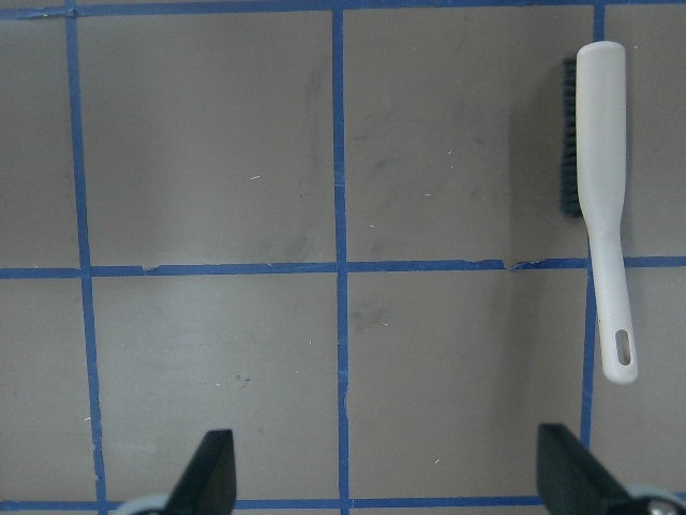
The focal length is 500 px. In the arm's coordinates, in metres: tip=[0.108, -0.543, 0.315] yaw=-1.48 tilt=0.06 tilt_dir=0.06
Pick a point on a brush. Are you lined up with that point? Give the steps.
Brush: at (600, 182)
Spot straight below the gripper: (360, 305)
Offset right in the picture ~ 0.198 m
Offset up in the picture ~ 0.105 m
Picture right, in the arm's axes = (cos(yaw), sin(yaw)) = (cos(-1.48), sin(-1.48)) = (0.091, -0.996)
Picture up, in the arm's axes = (-sin(yaw), cos(yaw)) = (0.996, 0.091)
Move = offset right * picture right + offset up * picture up = 0.198 * (0.091, -0.996) + 0.105 * (0.996, 0.091) = (0.123, -0.188) m
New position = tip + move = (0.108, -0.543) + (0.123, -0.188) = (0.231, -0.731) m
Length of the move = sqrt(0.123**2 + (-0.188)**2) = 0.225 m
Lined up (within 0.02 m)? 0.225 >= 0.02, so no
